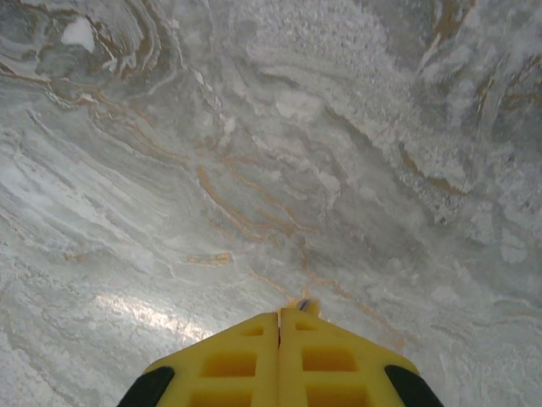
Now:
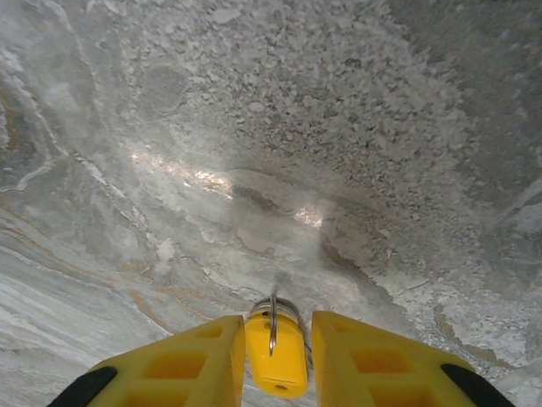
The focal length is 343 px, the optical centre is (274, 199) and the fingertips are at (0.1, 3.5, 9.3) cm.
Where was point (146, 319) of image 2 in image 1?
[203, 194]
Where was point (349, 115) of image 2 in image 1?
[332, 32]
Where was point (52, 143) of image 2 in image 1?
[179, 63]
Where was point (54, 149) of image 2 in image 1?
[180, 66]
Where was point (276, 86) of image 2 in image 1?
[298, 22]
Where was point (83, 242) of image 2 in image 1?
[176, 128]
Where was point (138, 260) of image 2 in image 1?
[210, 137]
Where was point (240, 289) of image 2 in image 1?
[275, 150]
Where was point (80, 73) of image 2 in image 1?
[207, 26]
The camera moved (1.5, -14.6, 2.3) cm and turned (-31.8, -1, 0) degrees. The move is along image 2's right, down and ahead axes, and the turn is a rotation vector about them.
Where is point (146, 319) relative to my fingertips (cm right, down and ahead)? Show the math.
Same point in image 1: (203, 194)
Lens distortion: small
With the camera's turn undone = (203, 194) rotated by (31.8, 1, 0) degrees = (197, -20)
Disparity in y = -20 − 319 = -339 px
Pixels from centre = -20 − 199 = -219 px
Depth = (focal length × move down − pixels from centre × move ahead) / disparity = (343 × (-14.6) − (-219) × 2.3) / (-339) = (-5007.8 − (-503.7)) / (-339) = -4504.1 / (-339) = 13.3 cm
Right of the camera = (x − centre x) × depth / focal length = (146 − 274) × 13.3 / 343 = -5.0 cm
Down from the camera = (y − centre y) × depth / focal length = (319 − 199) × 13.3 / 343 = 4.7 cm
Offset = (right, down, depth) − fingertips = (-5.0, 4.7, 13.3) − (0.1, 3.5, 9.3) = (-5.1, 1.2, 4.0) cm
Is that point where the fingertips would close? no
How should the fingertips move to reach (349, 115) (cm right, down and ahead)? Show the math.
Same point in image 1: (332, 32)
Lens distortion: small
With the camera's turn undone = (332, 32) rotated by (31.8, 1, 0) degrees = (381, -347)
Disparity in y = -347 − 115 = -462 px
Pixels from centre = -347 − 199 = -546 px
Depth = (focal length × move down − pixels from centre × move ahead) / disparity = (343 × (-14.6) − (-546) × 2.3) / (-462) = (-5007.8 − (-1255.8)) / (-462) = -3752 / (-462) = 8.1 cm
Right of the camera = (x − centre x) × depth / focal length = (349 − 274) × 8.1 / 343 = 1.8 cm
Down from the camera = (y − centre y) × depth / focal length = (115 − 199) × 8.1 / 343 = -2.0 cm
Offset = (right, down, depth) − fingertips = (1.8, -2.0, 8.1) − (0.1, 3.5, 9.3) = (1.7, -5.5, -1.2) cm
Is that point where the fingertips would close? no
